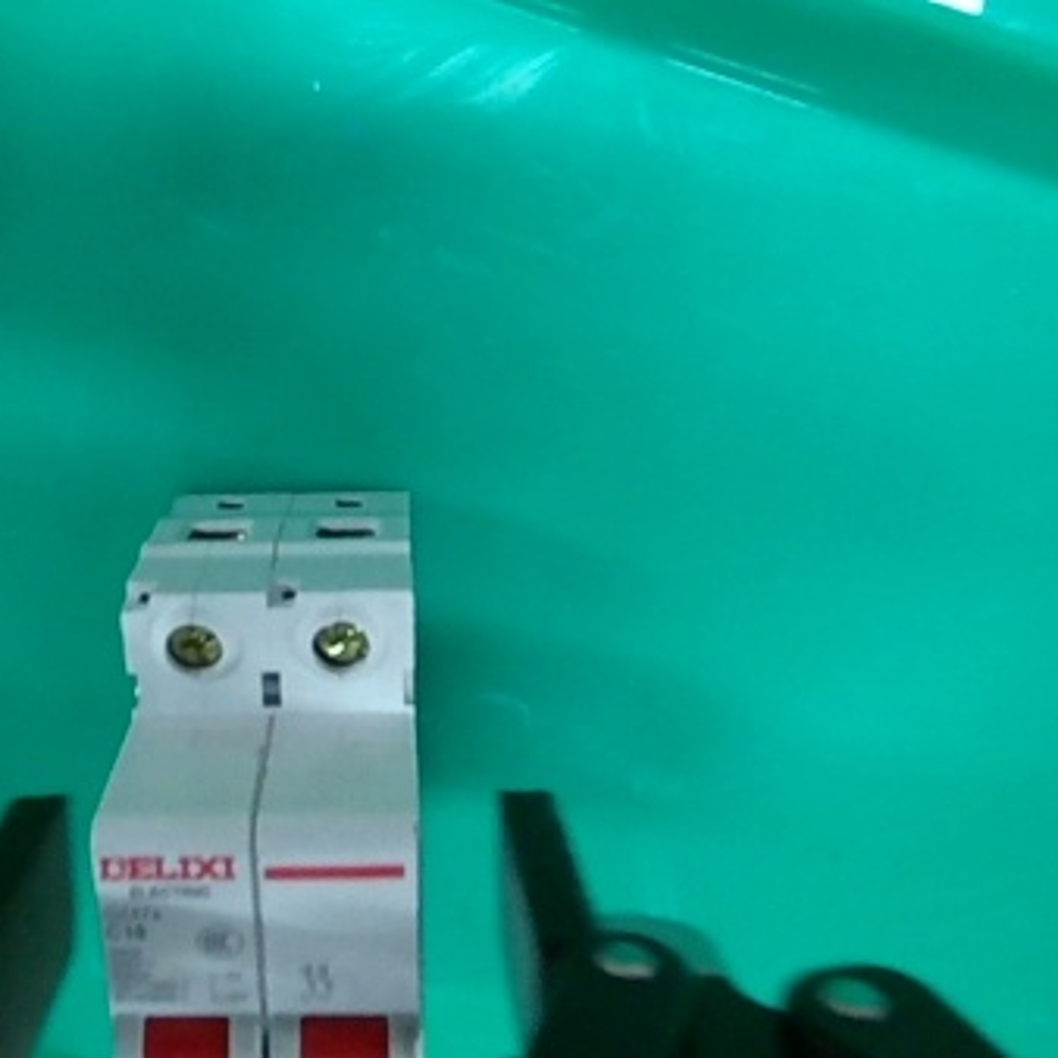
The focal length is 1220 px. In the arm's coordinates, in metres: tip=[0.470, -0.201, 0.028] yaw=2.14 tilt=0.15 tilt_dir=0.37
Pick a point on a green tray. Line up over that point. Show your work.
Green tray: pixel (170, 73)
Going straight down, the gripper lands at: (281, 849)
Gap right in the image ~ -0.017 m
Gap up in the image ~ 0.102 m
Image right, in the arm's axes = (cos(yaw), sin(yaw)) = (cos(2.14), sin(2.14)) = (-0.539, 0.842)
Image up, in the arm's axes = (-sin(yaw), cos(yaw)) = (-0.842, -0.539)
Move = gap right * image right + gap up * image up = -0.017 * (-0.539, 0.842) + 0.102 * (-0.842, -0.539) = (-0.077, -0.069) m
New position = tip + move = (0.470, -0.201) + (-0.077, -0.069) = (0.393, -0.270) m
Length of the move = sqrt((-0.077)**2 + (-0.069)**2) = 0.103 m
Lined up before the move (within 0.02 m)? 0.103 >= 0.02, so no
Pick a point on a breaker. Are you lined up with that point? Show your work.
Breaker: pixel (251, 843)
Going straight down, the gripper lands at: (281, 849)
Gap right in the image ~ -0.001 m
Gap up in the image ~ 0.019 m
Image right, in the arm's axes = (cos(yaw), sin(yaw)) = (cos(2.14), sin(2.14)) = (-0.539, 0.842)
Image up, in the arm's axes = (-sin(yaw), cos(yaw)) = (-0.842, -0.539)
Move = gap right * image right + gap up * image up = -0.001 * (-0.539, 0.842) + 0.019 * (-0.842, -0.539) = (-0.015, -0.011) m
New position = tip + move = (0.470, -0.201) + (-0.015, -0.011) = (0.455, -0.212) m
Length of the move = sqrt((-0.015)**2 + (-0.011)**2) = 0.019 m
Lined up (within 0.02 m)? 0.019 < 0.02, so yes
